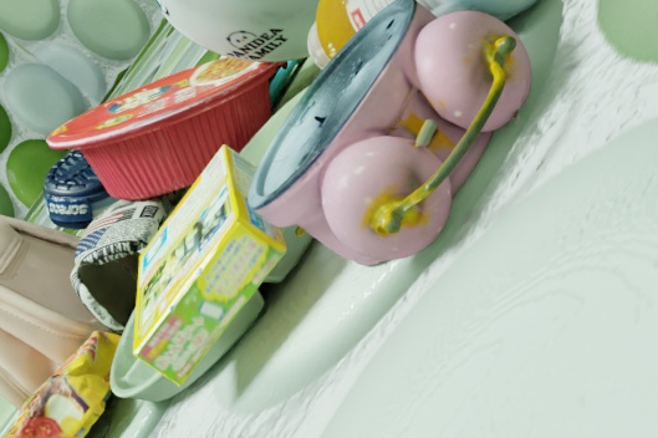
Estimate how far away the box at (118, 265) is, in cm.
84.4
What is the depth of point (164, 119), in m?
0.834
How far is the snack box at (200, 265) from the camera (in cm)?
60.0
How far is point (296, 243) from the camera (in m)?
0.677
